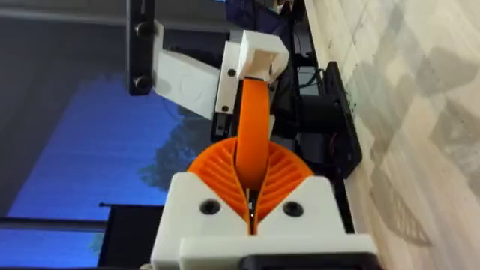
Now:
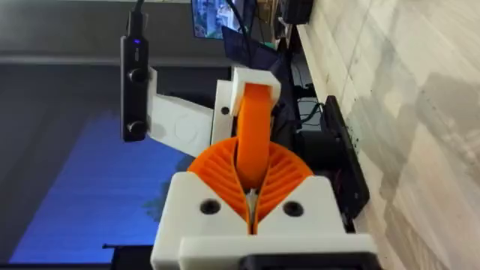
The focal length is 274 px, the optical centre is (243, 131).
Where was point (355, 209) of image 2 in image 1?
[347, 169]
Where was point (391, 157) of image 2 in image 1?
[387, 120]
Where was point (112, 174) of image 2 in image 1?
[108, 136]
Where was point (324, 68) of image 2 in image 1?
[327, 34]
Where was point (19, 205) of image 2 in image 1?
[15, 162]
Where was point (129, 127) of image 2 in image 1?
[135, 81]
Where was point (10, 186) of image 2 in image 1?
[5, 143]
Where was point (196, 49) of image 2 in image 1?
[195, 11]
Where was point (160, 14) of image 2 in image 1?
out of view
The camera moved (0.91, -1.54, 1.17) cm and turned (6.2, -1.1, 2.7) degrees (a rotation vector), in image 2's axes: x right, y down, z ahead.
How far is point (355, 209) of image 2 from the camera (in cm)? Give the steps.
Same point in image 1: (347, 169)
Lens distortion: small
Without the rotation = (347, 169) rotated by (-6.2, 1.1, -2.7) degrees = (358, 195)
Shift in y = 195 − 209 = -14 px
Pixels from centre = 195 − 131 = 64 px
Depth = (focal length × move down − pixels from centre × move ahead) / shift = (274 × (-1.54) − 64 × 1.17) / (-14) = (-421.96 − 74.88) / (-14) = -496.84 / (-14) = 35.5 cm
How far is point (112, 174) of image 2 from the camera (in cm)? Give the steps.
Same point in image 1: (108, 136)
Lens distortion: small
Without the rotation = (108, 136) rotated by (-6.2, 1.1, -2.7) degrees = (114, 172)
Shift in x = 114 − 112 = 2 px, too small to triangulate
Estimated depth ≈ 213.4 cm
